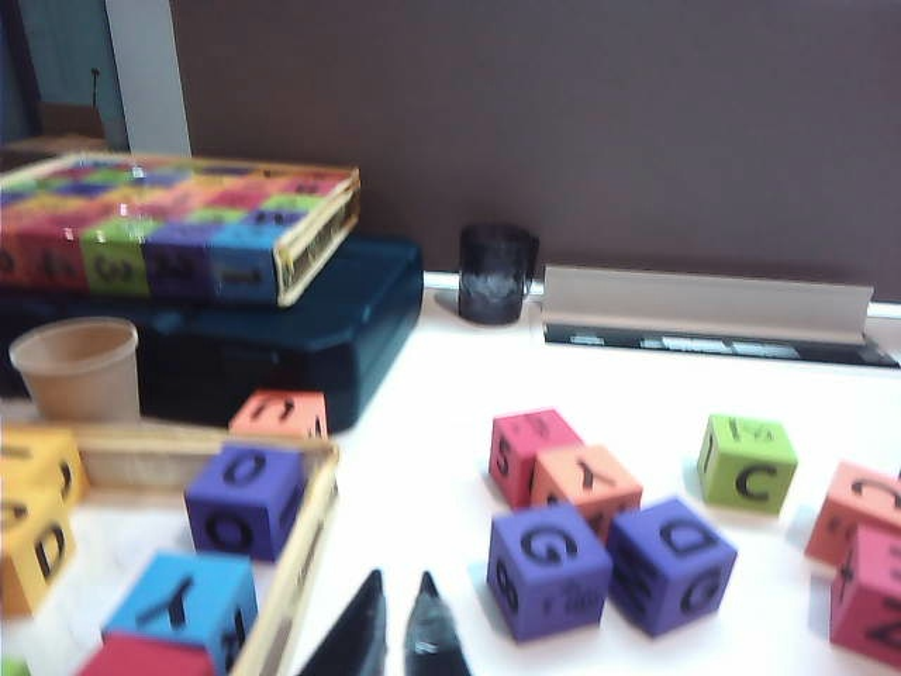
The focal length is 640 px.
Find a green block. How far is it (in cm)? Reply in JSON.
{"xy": [746, 461], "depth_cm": 43.8}
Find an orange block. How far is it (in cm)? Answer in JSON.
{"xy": [865, 496], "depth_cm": 39.9}
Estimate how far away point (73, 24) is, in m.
2.947
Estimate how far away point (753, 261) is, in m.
0.744
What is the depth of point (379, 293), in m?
0.555
